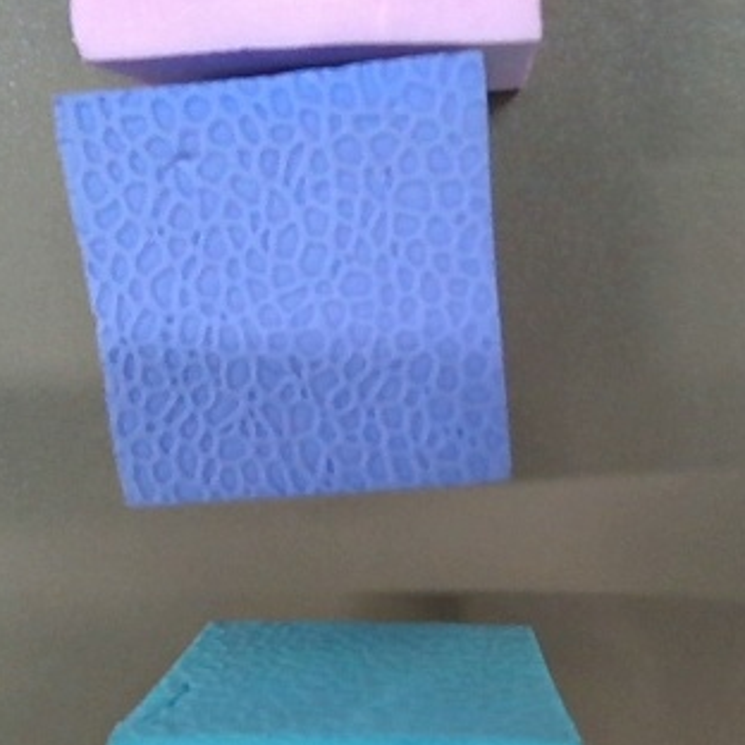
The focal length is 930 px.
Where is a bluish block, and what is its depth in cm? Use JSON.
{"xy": [285, 237], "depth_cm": 12.6}
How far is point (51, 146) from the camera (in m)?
0.182
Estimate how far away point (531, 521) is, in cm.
20.0
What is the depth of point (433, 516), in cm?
20.1
